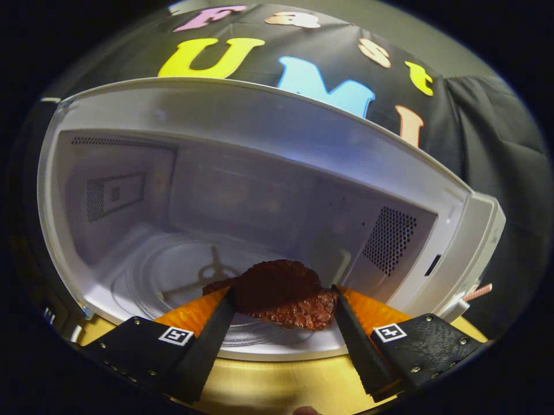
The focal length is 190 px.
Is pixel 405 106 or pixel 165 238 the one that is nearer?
pixel 165 238

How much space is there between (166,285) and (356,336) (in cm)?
19.5

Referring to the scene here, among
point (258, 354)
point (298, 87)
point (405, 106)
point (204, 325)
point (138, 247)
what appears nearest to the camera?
point (204, 325)

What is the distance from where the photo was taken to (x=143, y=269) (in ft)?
0.576

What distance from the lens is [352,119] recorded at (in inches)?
2.63

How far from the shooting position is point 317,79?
1.432 ft

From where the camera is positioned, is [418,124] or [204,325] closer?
[204,325]

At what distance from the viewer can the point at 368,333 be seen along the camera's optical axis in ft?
0.216

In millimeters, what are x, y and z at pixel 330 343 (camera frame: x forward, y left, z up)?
(130, -51, -150)

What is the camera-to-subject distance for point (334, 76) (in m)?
0.442

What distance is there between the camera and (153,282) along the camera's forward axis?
0.536ft

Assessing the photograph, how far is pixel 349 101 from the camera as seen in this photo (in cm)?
46.4

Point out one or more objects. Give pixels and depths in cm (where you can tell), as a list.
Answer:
- round glass turntable (167, 276)
- yellowish wooden tabletop (277, 386)
- white microwave (444, 196): 7.7 cm

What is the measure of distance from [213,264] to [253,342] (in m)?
0.132

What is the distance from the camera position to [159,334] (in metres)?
0.055

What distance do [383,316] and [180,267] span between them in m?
0.224

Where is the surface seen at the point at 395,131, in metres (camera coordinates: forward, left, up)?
(0.503, -0.397, 0.302)

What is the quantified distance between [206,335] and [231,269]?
0.540 ft
